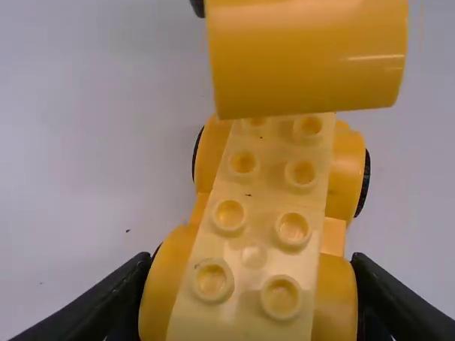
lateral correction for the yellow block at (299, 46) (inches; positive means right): +0.3
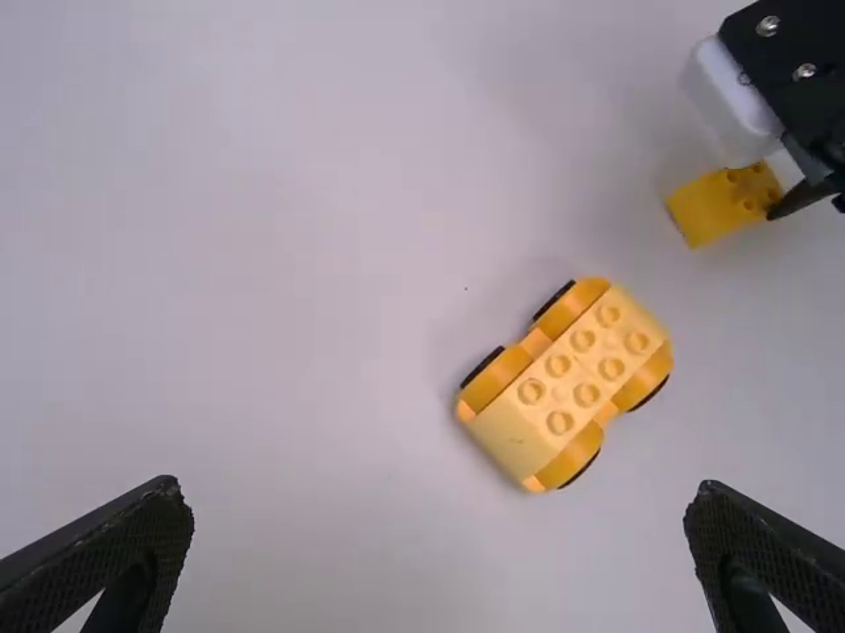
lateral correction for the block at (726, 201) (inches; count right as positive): +5.8
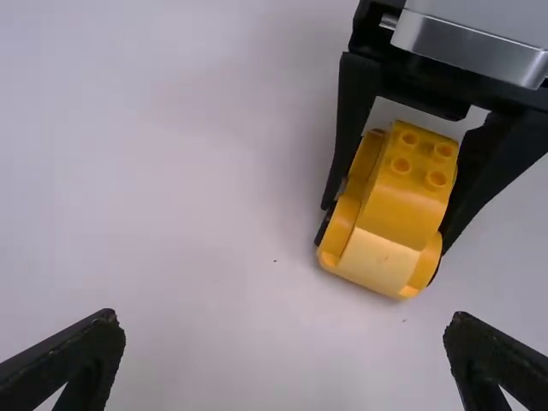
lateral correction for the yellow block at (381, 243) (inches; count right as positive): +1.8
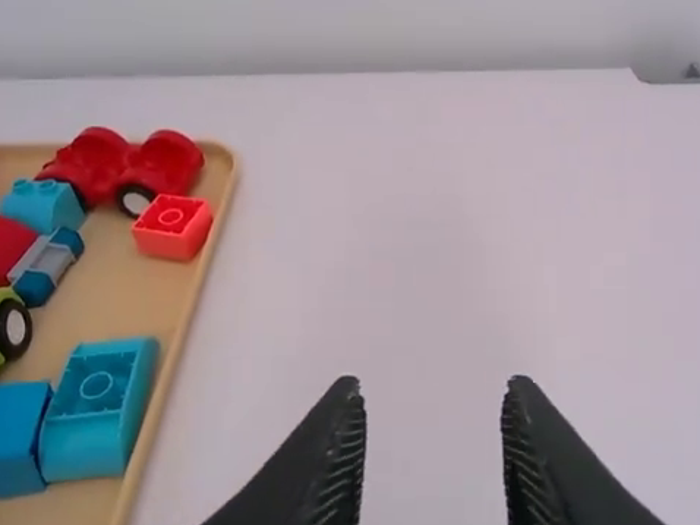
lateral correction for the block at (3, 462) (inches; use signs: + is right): -6.4
